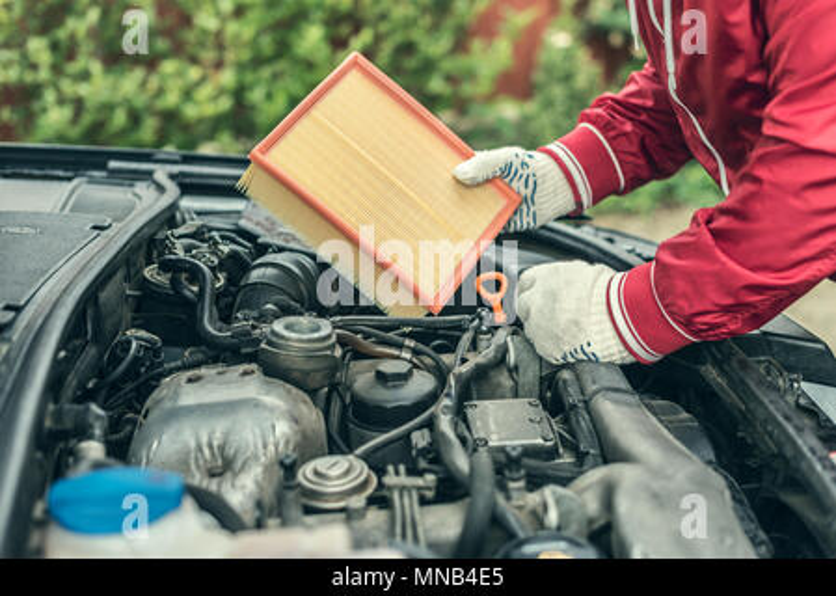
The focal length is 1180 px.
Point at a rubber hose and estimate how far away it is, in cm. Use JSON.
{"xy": [477, 505], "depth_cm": 108.3}
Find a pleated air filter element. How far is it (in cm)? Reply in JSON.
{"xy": [377, 189], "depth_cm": 134.3}
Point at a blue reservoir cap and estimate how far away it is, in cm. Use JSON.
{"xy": [114, 500], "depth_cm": 97.2}
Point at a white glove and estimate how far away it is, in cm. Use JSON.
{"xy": [524, 181], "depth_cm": 157.5}
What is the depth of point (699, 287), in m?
1.281
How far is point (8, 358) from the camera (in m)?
1.091
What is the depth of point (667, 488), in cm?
111.4
